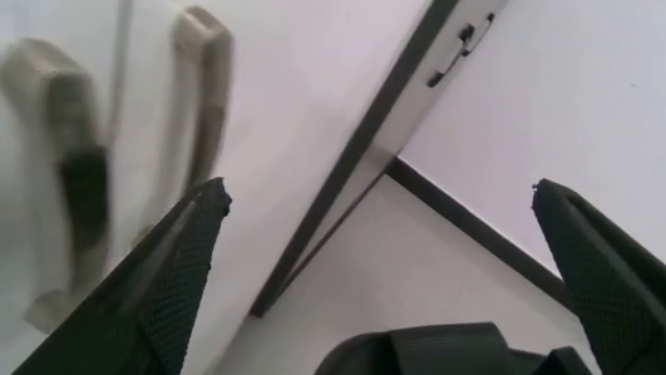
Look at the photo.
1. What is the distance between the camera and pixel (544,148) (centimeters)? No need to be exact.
About 89 centimeters
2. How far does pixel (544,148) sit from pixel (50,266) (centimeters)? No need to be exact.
About 93 centimeters
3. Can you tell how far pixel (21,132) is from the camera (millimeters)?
About 118 millimeters
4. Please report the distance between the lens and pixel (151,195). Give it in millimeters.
About 191 millimeters
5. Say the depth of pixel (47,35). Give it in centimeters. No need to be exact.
About 11 centimeters
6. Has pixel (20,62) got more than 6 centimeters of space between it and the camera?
Yes
